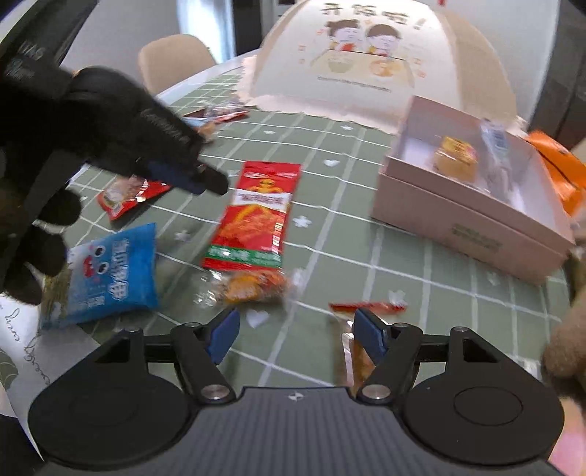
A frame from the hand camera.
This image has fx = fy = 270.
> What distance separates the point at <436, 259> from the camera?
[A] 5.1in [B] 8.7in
[B]
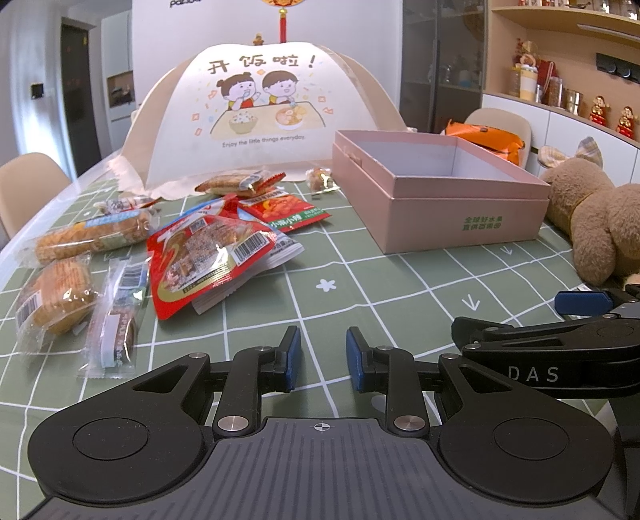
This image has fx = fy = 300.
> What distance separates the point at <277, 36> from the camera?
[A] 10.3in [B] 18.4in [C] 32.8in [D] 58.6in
[D]
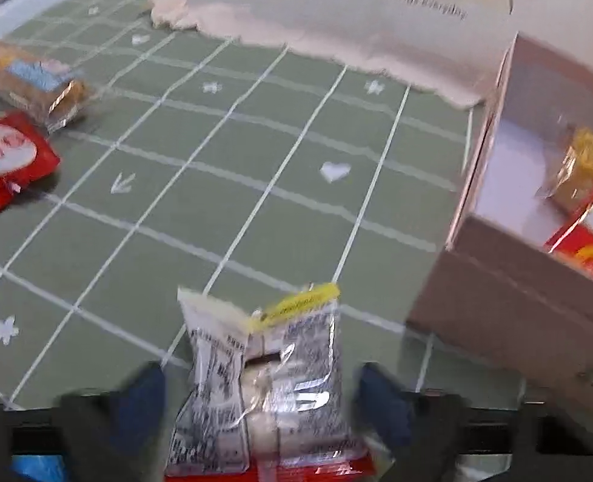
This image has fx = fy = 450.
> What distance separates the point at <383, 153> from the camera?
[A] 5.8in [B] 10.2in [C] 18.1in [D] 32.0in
[B]
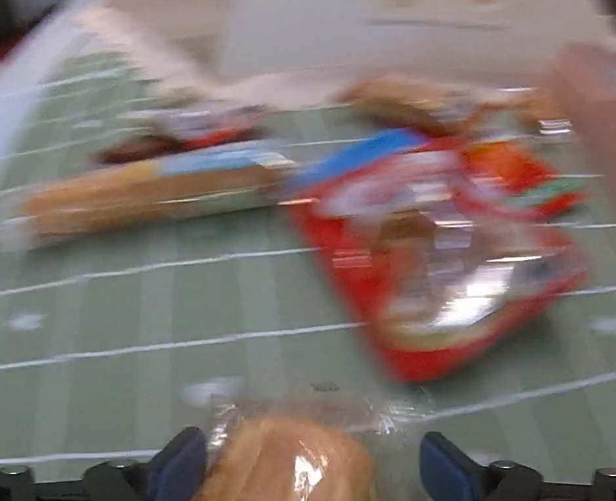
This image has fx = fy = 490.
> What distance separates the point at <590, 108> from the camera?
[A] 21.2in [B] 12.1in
[B]
